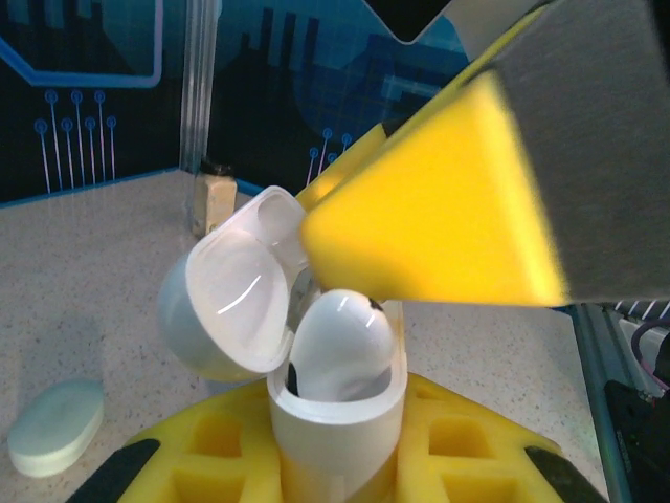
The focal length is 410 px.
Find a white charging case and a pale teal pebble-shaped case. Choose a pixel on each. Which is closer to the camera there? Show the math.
White charging case: pixel (336, 419), depth: about 5.3 cm
Pale teal pebble-shaped case: pixel (58, 424), depth: about 24.3 cm
Comparison: 5.3 < 24.3
Answer: white charging case
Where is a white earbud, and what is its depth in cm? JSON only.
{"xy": [340, 346], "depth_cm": 5.8}
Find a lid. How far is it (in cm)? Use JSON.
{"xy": [226, 299], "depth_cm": 5.8}
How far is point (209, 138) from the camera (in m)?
0.81
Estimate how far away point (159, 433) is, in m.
0.06
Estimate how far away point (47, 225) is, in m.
0.49
